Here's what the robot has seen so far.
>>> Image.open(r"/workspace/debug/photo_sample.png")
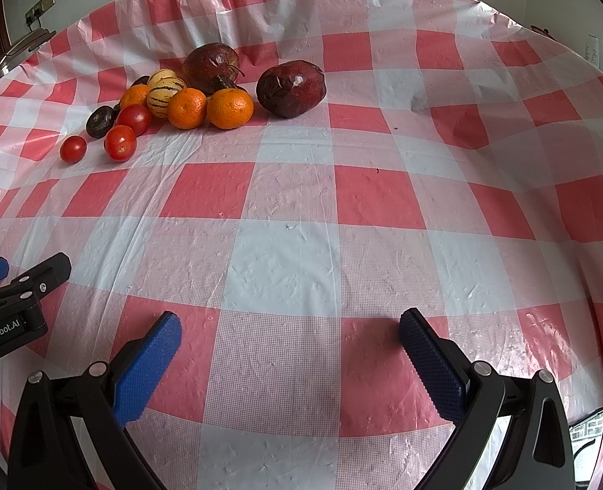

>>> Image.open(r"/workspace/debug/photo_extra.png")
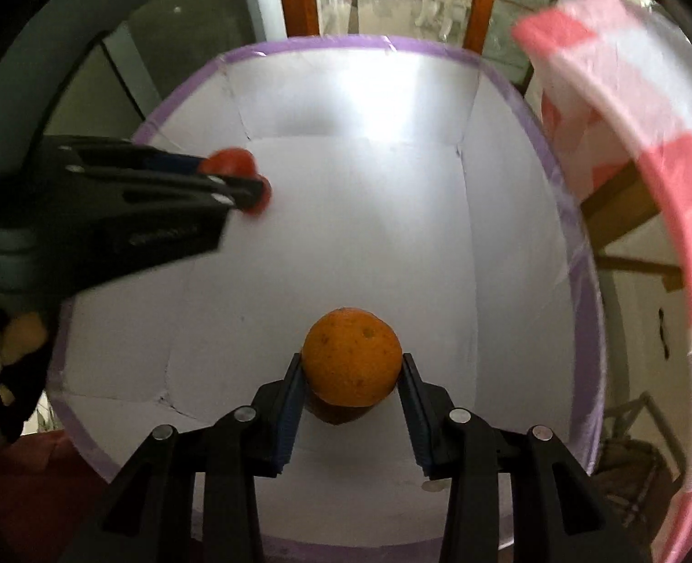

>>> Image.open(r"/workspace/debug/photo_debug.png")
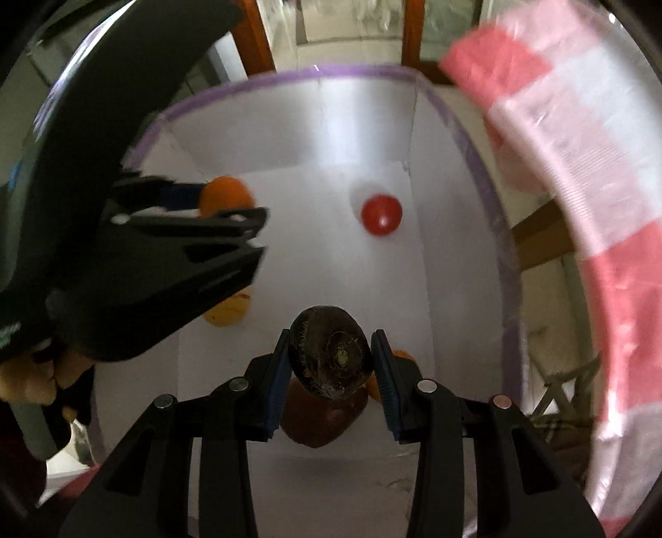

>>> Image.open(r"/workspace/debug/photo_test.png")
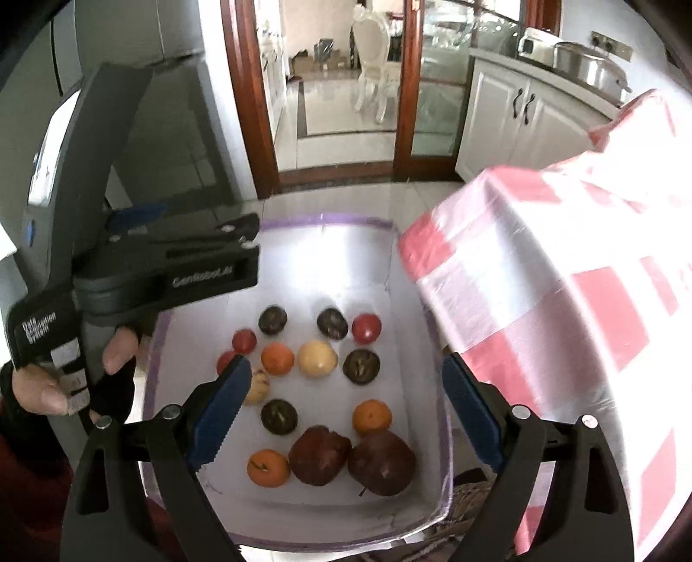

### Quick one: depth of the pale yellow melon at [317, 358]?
0.288 m.

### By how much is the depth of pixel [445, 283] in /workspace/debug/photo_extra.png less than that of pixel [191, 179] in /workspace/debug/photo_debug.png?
0.035 m.

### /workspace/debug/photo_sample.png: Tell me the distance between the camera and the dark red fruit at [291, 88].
0.193 m.

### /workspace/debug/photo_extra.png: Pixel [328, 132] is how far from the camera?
0.273 m.

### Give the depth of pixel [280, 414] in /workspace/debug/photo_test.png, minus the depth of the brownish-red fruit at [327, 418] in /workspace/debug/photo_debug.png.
0.109 m.

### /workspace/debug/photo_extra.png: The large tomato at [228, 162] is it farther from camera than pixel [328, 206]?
Nope.

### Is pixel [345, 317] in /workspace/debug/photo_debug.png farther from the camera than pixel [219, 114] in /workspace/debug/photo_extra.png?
Nope.

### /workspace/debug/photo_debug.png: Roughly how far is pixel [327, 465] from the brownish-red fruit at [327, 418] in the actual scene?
0.067 m.

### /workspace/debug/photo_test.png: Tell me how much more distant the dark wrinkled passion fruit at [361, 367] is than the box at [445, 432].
0.126 m.

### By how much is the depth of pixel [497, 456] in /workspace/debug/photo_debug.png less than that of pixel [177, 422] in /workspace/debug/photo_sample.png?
0.041 m.

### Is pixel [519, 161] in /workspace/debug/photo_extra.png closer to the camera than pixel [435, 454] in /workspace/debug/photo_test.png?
Yep.

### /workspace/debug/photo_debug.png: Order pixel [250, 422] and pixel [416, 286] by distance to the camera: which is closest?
Pixel [250, 422].

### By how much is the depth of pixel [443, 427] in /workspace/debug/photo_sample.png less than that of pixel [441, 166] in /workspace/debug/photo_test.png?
1.270 m.

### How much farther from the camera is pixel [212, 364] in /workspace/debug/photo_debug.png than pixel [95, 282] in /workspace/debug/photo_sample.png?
0.086 m.

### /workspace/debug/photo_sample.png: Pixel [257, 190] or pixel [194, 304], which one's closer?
Pixel [194, 304].

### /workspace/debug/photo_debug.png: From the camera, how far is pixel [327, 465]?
0.168 m.

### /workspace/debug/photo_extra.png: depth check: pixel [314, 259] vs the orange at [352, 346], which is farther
Pixel [314, 259].

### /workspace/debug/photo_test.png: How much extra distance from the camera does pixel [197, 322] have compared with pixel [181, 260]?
0.200 m.

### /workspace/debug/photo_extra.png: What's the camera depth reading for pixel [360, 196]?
0.241 m.

